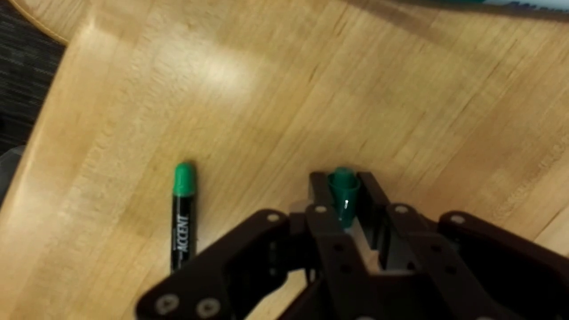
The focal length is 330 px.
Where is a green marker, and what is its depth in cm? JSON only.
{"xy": [345, 198], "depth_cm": 15.3}
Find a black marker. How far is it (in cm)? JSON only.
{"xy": [183, 222], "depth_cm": 16.5}
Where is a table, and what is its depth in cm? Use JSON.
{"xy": [266, 89], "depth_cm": 15.7}
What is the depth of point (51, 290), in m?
0.186
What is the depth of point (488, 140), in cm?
17.2
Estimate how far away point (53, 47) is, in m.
1.051
